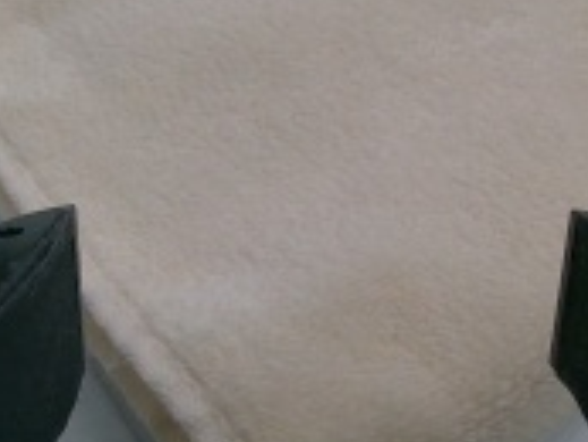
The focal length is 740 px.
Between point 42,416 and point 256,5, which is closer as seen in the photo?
point 42,416

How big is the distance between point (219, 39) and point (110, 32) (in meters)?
0.03

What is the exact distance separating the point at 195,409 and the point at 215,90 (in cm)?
8.5

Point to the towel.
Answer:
(412, 103)

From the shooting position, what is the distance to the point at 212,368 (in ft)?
0.40

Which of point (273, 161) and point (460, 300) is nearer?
point (460, 300)

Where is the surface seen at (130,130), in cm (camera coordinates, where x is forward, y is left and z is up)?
(16.5, 3.7, 2.0)

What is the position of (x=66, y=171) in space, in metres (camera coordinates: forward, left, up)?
(0.157, 0.049, 0.011)

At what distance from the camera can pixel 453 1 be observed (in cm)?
20.3

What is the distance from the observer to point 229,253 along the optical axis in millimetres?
146

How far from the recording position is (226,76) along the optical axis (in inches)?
6.98

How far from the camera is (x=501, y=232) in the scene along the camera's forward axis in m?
0.15

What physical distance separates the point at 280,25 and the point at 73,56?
0.05 m

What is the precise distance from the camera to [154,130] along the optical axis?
166 millimetres

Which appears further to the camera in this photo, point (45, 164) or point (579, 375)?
point (45, 164)

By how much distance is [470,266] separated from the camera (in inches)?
5.71

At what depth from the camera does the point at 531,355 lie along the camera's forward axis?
13.6 centimetres

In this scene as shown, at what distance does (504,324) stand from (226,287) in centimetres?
5.2
